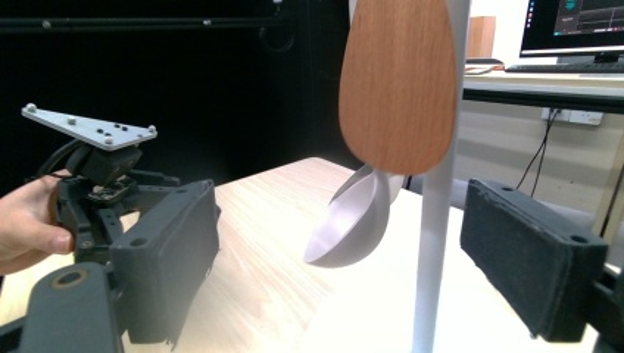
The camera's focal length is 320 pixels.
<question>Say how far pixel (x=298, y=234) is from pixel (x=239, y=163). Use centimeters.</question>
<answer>~119.7 cm</answer>
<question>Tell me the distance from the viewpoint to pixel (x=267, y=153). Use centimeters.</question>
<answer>Looks like 172.0 cm.</answer>
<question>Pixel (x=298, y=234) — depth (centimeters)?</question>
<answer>Depth: 48.6 cm.</answer>
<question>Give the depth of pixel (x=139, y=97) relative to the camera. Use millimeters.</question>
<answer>I'd say 1233 mm.</answer>
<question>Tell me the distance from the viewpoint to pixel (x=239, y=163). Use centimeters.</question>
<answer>It's roughly 162.3 cm from the lens.</answer>
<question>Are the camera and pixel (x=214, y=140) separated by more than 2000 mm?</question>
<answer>nope</answer>
